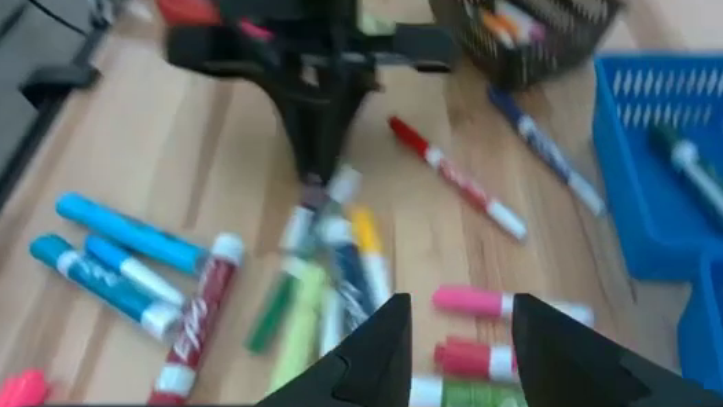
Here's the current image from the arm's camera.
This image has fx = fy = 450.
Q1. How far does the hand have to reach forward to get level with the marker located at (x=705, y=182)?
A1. 182 mm

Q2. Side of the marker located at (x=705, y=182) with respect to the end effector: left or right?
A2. right

